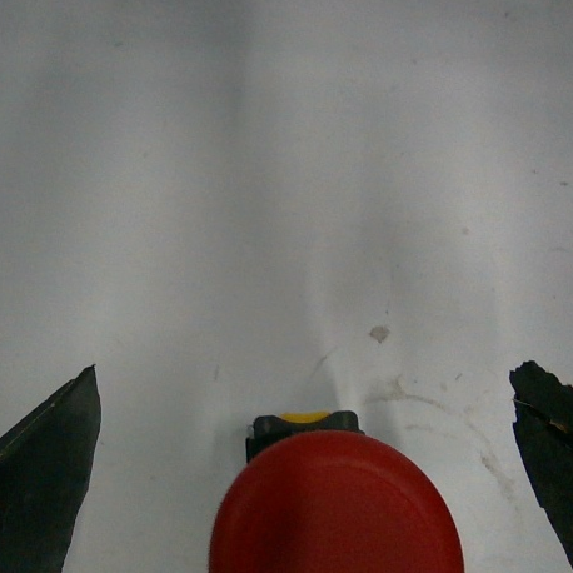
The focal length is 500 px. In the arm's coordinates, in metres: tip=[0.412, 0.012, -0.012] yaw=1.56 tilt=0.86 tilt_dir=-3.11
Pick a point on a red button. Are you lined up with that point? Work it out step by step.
Red button: at (337, 506)
Going straight down, the gripper lands at: (300, 411)
Gap right in the picture ≈ 0.004 m
Gap up in the picture ≈ -0.018 m
Picture right, in the arm's axes = (cos(yaw), sin(yaw)) = (cos(1.56), sin(1.56)) = (0.011, 1.000)
Picture up, in the arm's axes = (-sin(yaw), cos(yaw)) = (-1.000, 0.011)
Move = gap right × picture right + gap up × picture up = 0.004 × (0.011, 1.000) + (-0.018) × (-1.000, 0.011) = (0.018, 0.004) m
Target = tip + move = (0.412, 0.012) + (0.018, 0.004) = (0.430, 0.016) m
Distance to move = √(0.018² + 0.004²) = 0.018 m
Lined up (within 0.02 m)? 0.018 < 0.02, so yes
